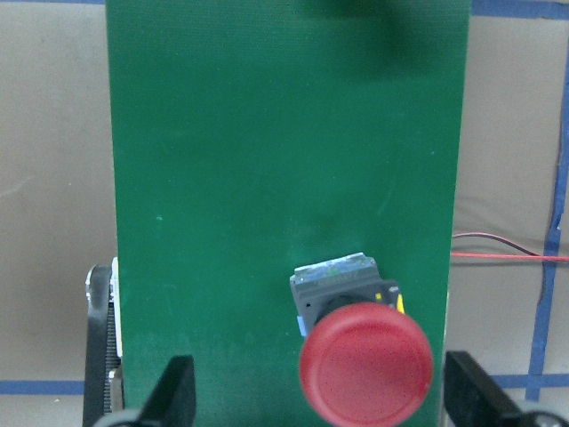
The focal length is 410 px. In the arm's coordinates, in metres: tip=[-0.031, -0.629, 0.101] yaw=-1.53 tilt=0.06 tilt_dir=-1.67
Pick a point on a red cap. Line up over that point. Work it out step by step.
Red cap: at (364, 365)
Going straight down, the gripper lands at: (316, 362)
Offset right in the image: about 0.013 m
Offset up in the image: about 0.009 m
Image right, in the arm's axes = (cos(yaw), sin(yaw)) = (cos(-1.53), sin(-1.53)) = (0.041, -0.999)
Image up, in the arm's axes = (-sin(yaw), cos(yaw)) = (0.999, 0.041)
Move = offset right * image right + offset up * image up = 0.013 * (0.041, -0.999) + 0.009 * (0.999, 0.041) = (0.010, -0.013) m
New position = tip + move = (-0.031, -0.629) + (0.010, -0.013) = (-0.021, -0.642) m
Length of the move = sqrt(0.010^2 + (-0.013)^2) = 0.016 m
Lined up before moving (within 0.02 m)? 0.016 < 0.02, so yes
